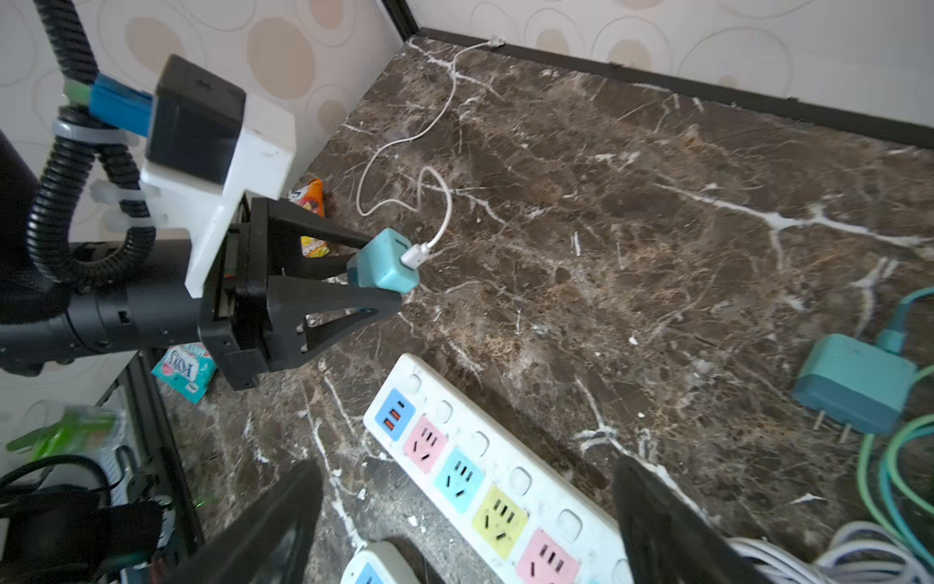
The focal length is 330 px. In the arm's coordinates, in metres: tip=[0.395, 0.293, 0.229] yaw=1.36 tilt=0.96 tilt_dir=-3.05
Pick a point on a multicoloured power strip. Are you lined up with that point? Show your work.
Multicoloured power strip: pixel (536, 530)
Where the gripper would land if lowered straight down: (561, 457)
Error right in the image ≈ -0.019 m
Error up in the image ≈ -0.044 m
Image right, in the arm's axes = (cos(yaw), sin(yaw)) = (cos(1.36), sin(1.36)) = (0.209, 0.978)
Image up, in the arm's axes = (-sin(yaw), cos(yaw)) = (-0.978, 0.209)
Move = error right × image right + error up × image up = -0.019 × (0.209, 0.978) + (-0.044) × (-0.978, 0.209) = (0.039, -0.028) m
New position = tip + move = (0.395, 0.293) + (0.039, -0.028) = (0.434, 0.265) m
Length of the move = √(0.039² + (-0.028)²) = 0.048 m
Lined up (within 0.02 m)? 0.048 ≥ 0.02, so no
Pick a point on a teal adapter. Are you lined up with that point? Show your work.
Teal adapter: pixel (377, 268)
Where the gripper would land if lowered straight down: (561, 457)
Error right in the image ≈ -0.084 m
Error up in the image ≈ 0.107 m
Image right, in the arm's axes = (cos(yaw), sin(yaw)) = (cos(1.36), sin(1.36)) = (0.209, 0.978)
Image up, in the arm's axes = (-sin(yaw), cos(yaw)) = (-0.978, 0.209)
Move = error right × image right + error up × image up = -0.084 × (0.209, 0.978) + 0.107 × (-0.978, 0.209) = (-0.122, -0.060) m
New position = tip + move = (0.395, 0.293) + (-0.122, -0.060) = (0.273, 0.233) m
Length of the move = √((-0.122)² + (-0.060)²) = 0.136 m
Lined up (within 0.02 m)? 0.136 ≥ 0.02, so no
